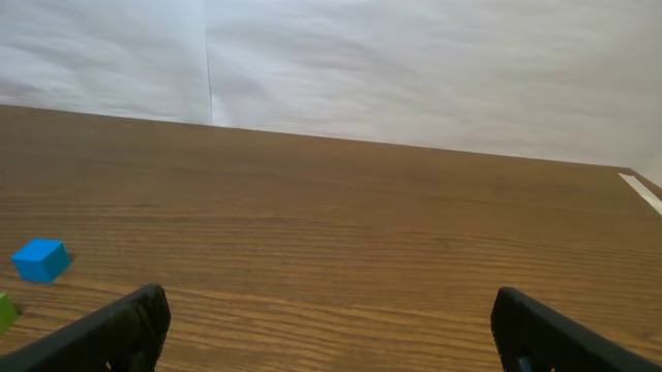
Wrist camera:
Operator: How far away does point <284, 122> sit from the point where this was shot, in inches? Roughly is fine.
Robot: 25 in.
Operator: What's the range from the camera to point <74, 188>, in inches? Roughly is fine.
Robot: It's roughly 17 in from the lens.
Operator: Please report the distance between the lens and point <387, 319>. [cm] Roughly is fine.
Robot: The depth is 30 cm.
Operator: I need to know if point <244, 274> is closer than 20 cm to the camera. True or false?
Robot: false
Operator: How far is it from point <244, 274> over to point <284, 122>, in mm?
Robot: Somewhere around 365 mm.
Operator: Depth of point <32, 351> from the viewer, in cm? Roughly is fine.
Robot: The depth is 6 cm.
